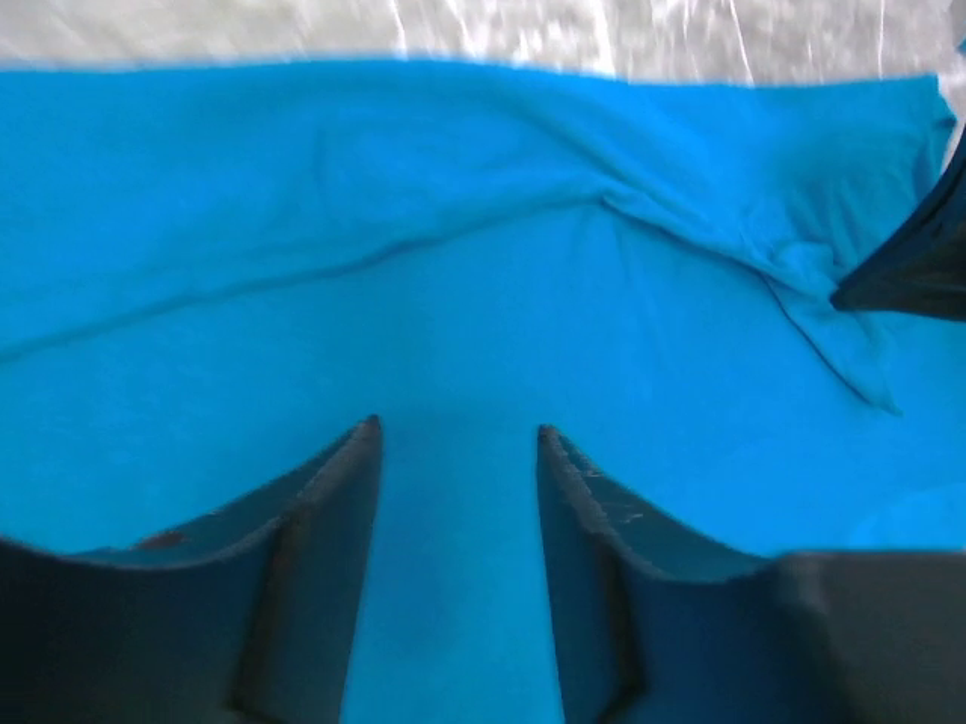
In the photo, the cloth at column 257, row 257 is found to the left of the gripper.
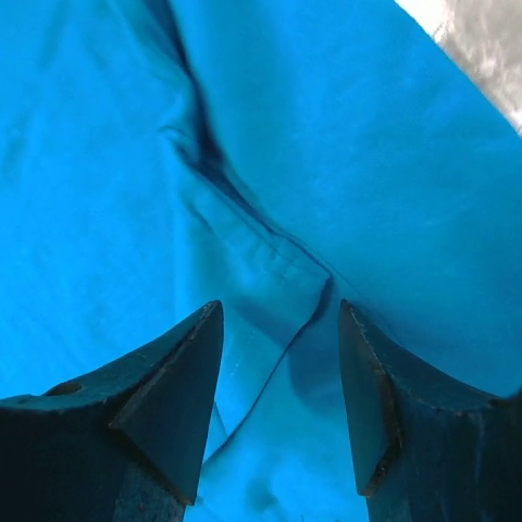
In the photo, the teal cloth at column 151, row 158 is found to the left of the gripper.
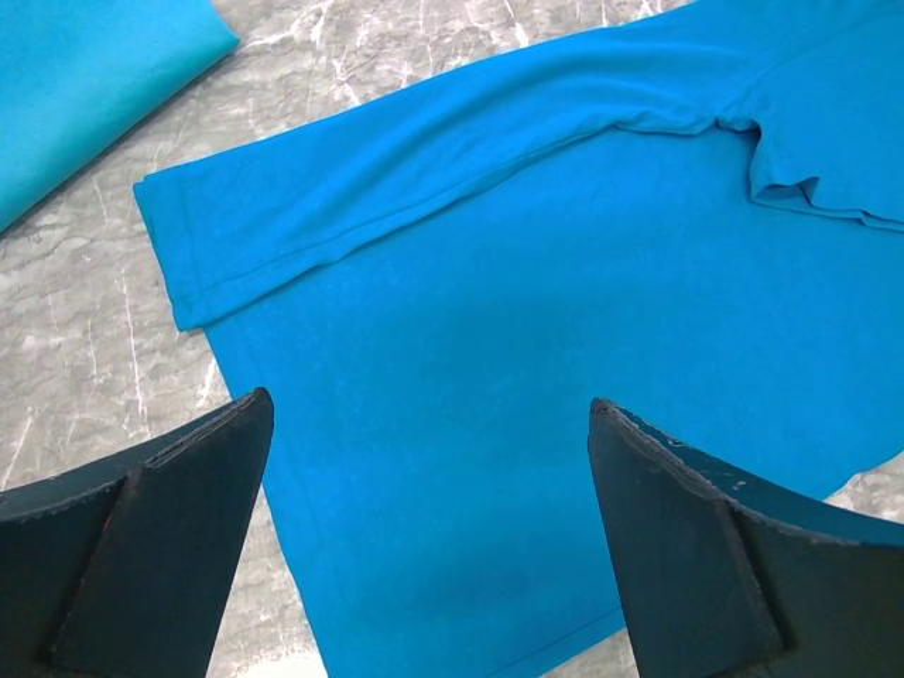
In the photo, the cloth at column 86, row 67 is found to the left of the gripper.
